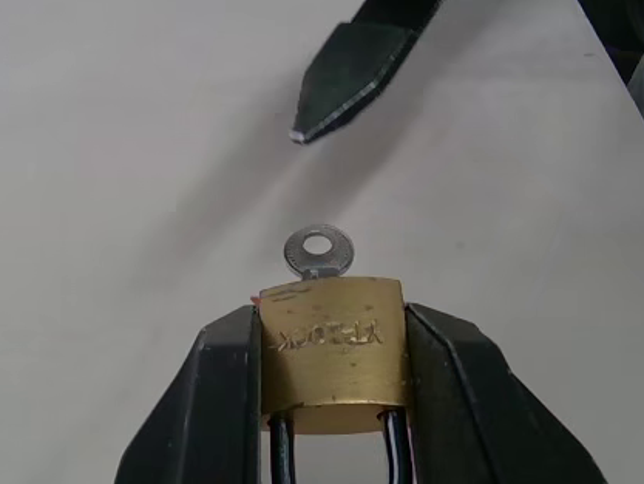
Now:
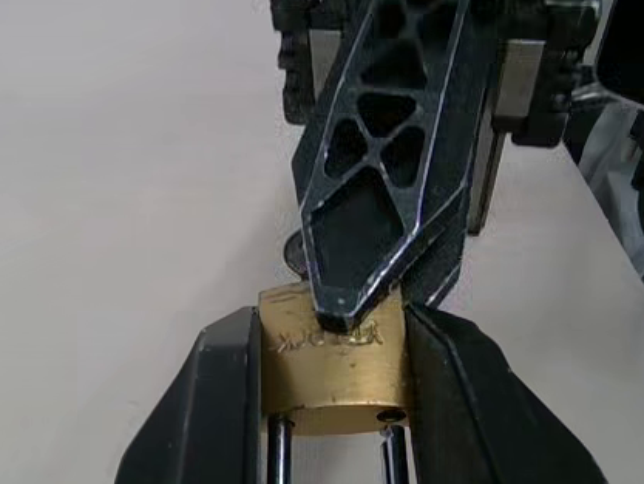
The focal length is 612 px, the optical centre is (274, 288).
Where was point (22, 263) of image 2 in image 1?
[85, 167]
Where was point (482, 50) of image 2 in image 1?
moved
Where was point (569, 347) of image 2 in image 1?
[643, 280]
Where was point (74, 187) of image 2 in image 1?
[138, 96]
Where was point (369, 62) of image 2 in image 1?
moved
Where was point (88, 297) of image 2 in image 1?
[150, 203]
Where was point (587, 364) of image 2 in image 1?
out of view
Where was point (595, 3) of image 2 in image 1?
out of view
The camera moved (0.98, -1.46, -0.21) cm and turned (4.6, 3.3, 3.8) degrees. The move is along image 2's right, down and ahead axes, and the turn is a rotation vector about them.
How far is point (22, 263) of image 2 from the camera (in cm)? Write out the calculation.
Same point in image 1: (85, 167)
Lens distortion: small
Corrected for the turn = (85, 167) rotated by (-4.6, -3.3, -3.8) degrees = (42, 229)
Shift in y = 229 - 263 = -34 px
Pixels from centre = 229 - 288 = -59 px
Depth = (focal length × move down - pixels from centre × move ahead) / shift = (612 × (-1.46) - (-59) × (-0.21)) / (-34) = (-893.52 - 12.39) / (-34) = -905.91 / (-34) = 26.6 cm
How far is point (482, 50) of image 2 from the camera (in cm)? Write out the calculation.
Same point in image 1: it moved, so can't triangulate
Depth ≈ 10.4 cm
